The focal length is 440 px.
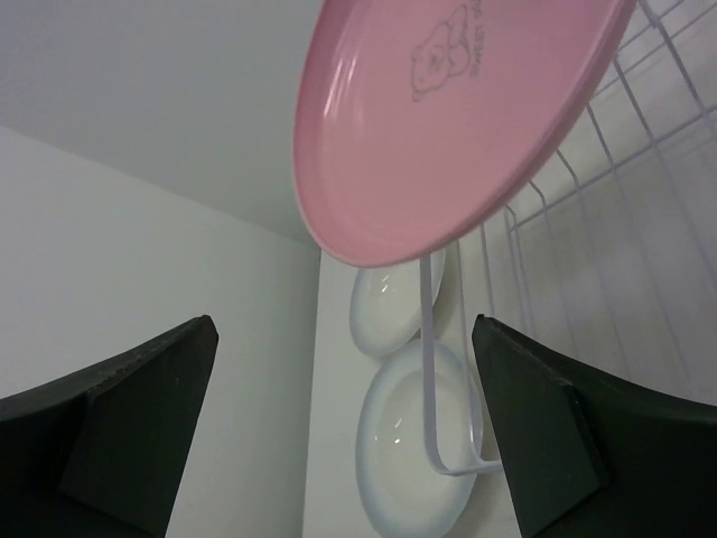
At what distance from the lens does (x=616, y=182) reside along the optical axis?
0.347 metres

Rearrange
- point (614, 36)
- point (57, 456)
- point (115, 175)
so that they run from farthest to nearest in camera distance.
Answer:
point (115, 175) → point (614, 36) → point (57, 456)

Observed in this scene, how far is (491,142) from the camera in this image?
15.3 centimetres

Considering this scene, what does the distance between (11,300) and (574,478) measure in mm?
775

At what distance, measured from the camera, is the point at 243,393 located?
74.6 cm

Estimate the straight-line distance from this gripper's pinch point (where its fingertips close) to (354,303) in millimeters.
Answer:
445

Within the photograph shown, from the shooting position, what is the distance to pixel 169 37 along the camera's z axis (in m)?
0.619

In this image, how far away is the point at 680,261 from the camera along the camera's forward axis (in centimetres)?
28.6

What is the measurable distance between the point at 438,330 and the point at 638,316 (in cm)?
20.5

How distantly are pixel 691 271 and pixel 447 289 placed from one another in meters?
0.235

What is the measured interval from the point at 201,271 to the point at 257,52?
0.397m

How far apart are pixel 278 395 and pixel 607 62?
2.457ft

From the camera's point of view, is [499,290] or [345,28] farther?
[499,290]

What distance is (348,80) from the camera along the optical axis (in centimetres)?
25.1

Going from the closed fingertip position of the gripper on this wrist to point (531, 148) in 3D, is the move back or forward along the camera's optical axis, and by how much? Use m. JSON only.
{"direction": "back", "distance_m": 0.024}

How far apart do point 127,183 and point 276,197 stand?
10.88 inches

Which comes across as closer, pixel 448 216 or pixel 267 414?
pixel 448 216

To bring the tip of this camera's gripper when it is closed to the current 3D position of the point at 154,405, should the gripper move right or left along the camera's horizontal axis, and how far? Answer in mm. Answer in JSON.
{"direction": "left", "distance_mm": 43}

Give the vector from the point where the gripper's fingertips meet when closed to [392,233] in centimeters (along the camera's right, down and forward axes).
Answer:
(1.9, -3.3, 3.5)

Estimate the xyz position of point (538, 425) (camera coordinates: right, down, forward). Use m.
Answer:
(0.038, 0.033, 0.093)

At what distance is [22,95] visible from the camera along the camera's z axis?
0.691 m

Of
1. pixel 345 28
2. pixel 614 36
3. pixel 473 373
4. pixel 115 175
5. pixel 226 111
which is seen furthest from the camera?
pixel 115 175

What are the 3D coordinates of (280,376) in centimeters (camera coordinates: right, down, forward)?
(-14.9, 19.4, 79.9)

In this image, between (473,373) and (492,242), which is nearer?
(473,373)

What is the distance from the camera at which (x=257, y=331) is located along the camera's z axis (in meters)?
0.818

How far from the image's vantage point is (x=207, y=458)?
668 millimetres

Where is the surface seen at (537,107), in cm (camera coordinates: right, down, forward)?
(5.6, -5.2, 13.9)
